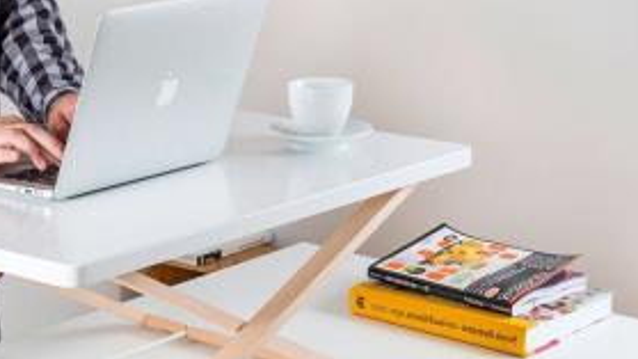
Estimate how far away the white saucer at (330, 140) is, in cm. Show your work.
Edges: (271, 130), (374, 131)
Actual size ≈ 13.0 cm
Size in pixels = √((374 - 271)² + (131 - 130)²) = 103 px
Focal length ≈ 1810 px
Depth = focal length × actual size / size in pixels = 1810 × 13.0 / 103 = 228.4 cm
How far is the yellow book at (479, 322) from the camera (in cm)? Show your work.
Edges: (347, 304), (608, 316)
Actual size ≈ 36.6 cm
Size in pixels = √((608 - 347)² + (316 - 304)²) = 261 px
Depth = focal length × actual size / size in pixels = 1810 × 36.6 / 261 = 253.8 cm
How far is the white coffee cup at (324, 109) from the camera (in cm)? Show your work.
Edges: (287, 105), (353, 105)
Actual size ≈ 8.3 cm
Size in pixels = 353 - 287 = 66 px
Depth = focal length × actual size / size in pixels = 1810 × 8.3 / 66 = 227.6 cm
